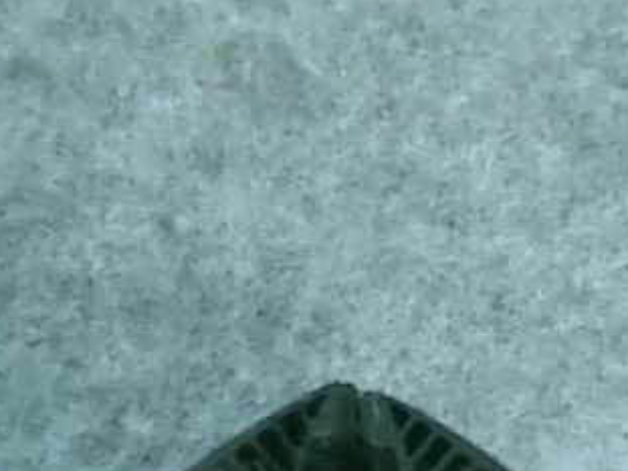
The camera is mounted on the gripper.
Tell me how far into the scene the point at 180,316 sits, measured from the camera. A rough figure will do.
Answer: 0.14 metres or so.
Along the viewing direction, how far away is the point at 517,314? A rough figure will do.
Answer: The depth is 0.13 metres.
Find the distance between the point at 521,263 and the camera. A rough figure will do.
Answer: 0.14 metres, roughly.
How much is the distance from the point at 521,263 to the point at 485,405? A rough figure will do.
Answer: Somewhere around 0.02 metres.
